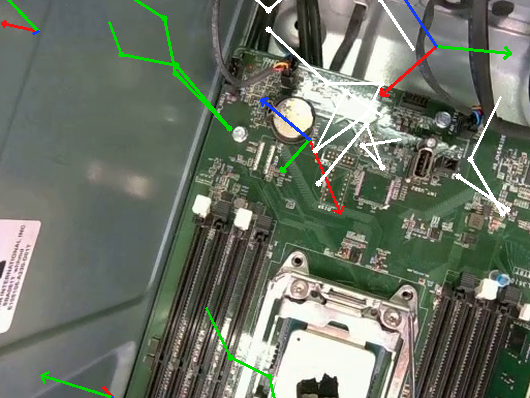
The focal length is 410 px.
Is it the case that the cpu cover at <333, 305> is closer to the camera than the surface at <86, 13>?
No.
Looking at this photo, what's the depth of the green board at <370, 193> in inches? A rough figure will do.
8 inches.
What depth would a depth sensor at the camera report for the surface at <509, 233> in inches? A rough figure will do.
8 inches.
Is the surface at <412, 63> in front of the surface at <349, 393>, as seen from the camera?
No.
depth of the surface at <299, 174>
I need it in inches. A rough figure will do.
8 inches.
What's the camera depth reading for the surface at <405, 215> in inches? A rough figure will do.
8 inches.
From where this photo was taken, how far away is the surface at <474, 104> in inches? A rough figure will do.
8 inches.
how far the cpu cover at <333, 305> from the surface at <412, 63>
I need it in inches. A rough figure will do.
5 inches.
